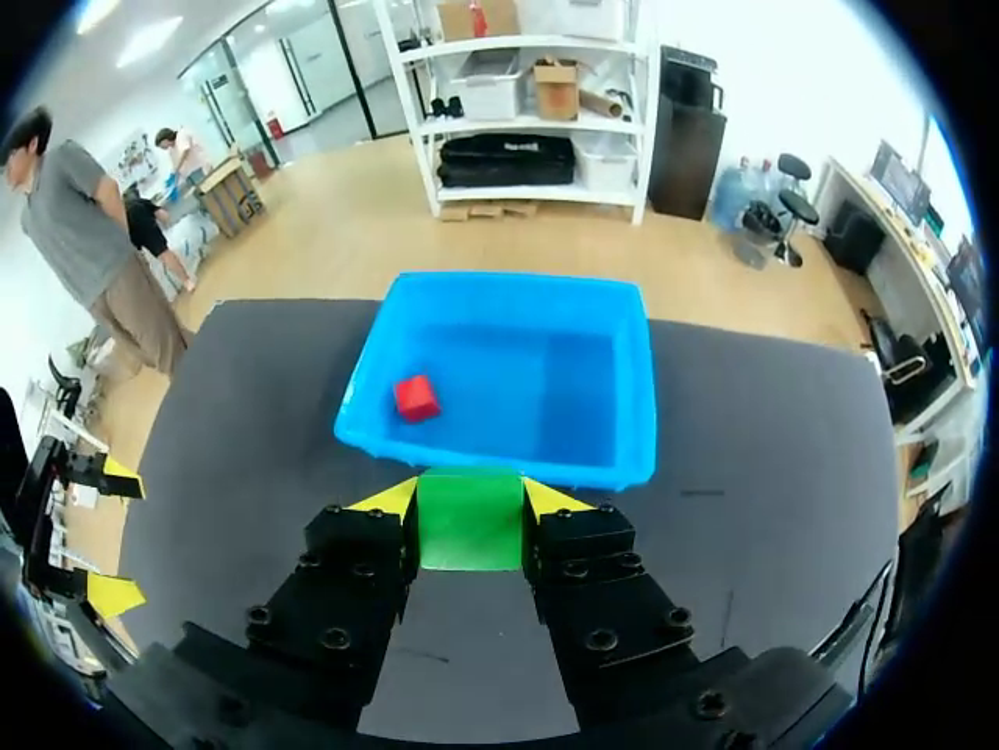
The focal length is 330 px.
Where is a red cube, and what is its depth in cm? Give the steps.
Position in the image: (417, 405)
Edge pixels: (408, 380), (423, 420)
Size in pixels = sqrt((423 - 408)^2 + (420 - 380)^2) = 43 px
True size: about 3.7 cm
Depth = focal length * true size / size in pixels = 330 * 3.7 / 43 = 28.4 cm
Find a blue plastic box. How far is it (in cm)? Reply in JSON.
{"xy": [536, 363], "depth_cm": 31.3}
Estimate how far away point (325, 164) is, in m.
2.594
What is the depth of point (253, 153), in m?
2.527
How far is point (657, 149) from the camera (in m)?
1.310
